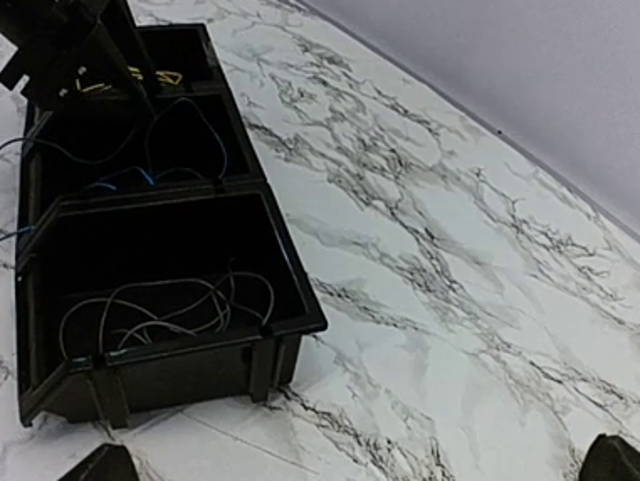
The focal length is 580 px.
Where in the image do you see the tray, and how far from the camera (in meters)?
(170, 369), 0.306 meters

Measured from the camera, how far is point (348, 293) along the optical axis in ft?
1.429

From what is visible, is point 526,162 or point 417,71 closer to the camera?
point 526,162

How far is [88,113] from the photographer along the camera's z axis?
0.368 metres

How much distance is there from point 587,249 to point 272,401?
1.103 feet

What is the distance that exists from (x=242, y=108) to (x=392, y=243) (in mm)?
219

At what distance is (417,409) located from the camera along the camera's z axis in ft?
1.229

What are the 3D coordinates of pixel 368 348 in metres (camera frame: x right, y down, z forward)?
(0.034, 0.076, 0.403)

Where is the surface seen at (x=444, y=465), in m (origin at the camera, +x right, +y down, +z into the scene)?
(0.077, 0.145, 0.348)

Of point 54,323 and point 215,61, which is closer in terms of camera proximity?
point 54,323

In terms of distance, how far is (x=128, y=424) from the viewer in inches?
13.11

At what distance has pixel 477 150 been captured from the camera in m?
0.597

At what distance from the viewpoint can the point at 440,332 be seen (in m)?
0.422

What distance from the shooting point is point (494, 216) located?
20.78 inches

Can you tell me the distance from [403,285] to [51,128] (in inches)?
11.98

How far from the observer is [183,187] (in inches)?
14.58

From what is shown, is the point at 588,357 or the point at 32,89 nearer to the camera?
the point at 32,89

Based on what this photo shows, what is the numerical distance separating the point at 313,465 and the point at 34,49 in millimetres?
302
